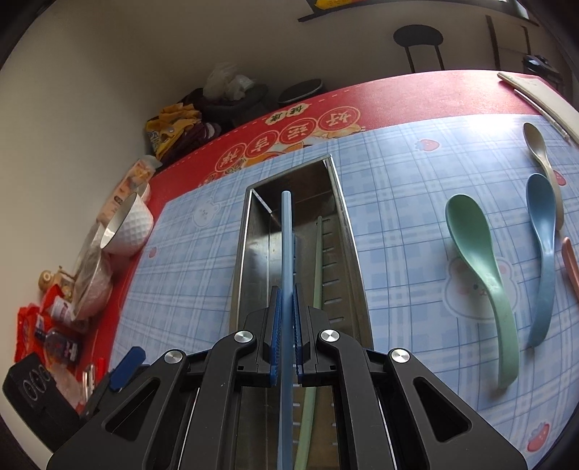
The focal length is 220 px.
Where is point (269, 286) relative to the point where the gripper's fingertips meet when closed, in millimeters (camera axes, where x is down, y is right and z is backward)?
(6, -16, -74)

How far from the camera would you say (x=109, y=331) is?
0.313 meters

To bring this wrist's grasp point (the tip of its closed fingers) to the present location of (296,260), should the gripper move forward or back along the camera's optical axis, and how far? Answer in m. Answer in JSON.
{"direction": "forward", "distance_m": 0.076}

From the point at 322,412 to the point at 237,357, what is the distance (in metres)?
0.104

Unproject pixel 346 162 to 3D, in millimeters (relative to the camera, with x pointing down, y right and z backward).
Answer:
(-91, 72, -246)

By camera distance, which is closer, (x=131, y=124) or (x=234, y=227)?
(x=234, y=227)

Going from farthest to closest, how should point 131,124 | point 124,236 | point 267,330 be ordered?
point 131,124 > point 124,236 > point 267,330

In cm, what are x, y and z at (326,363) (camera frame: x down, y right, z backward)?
(4.3, 1.4, -6.9)

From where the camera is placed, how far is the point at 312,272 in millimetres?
190

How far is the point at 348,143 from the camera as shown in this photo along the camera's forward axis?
10.41 inches

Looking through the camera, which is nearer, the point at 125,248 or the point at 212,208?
the point at 212,208

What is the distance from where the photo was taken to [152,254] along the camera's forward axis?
0.356 metres

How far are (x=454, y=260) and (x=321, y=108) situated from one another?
34.9cm

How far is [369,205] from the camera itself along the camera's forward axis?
0.653 ft

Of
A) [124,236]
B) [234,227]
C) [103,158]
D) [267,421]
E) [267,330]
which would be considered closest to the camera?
[267,330]

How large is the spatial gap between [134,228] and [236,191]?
23.5 centimetres

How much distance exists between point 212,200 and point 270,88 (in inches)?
38.33

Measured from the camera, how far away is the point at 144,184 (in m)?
0.543

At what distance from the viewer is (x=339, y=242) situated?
0.191 metres

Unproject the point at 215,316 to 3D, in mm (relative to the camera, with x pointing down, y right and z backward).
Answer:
(79, -72, -213)

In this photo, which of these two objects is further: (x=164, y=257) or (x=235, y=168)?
(x=235, y=168)

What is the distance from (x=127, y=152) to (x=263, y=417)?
1012mm

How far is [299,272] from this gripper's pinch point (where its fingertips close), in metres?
0.068

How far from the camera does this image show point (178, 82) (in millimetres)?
950

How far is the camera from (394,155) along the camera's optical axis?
217mm

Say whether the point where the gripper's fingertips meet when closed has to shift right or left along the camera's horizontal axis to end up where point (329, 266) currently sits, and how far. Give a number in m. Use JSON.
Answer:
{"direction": "right", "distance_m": 0.035}

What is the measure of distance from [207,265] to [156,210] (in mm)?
309
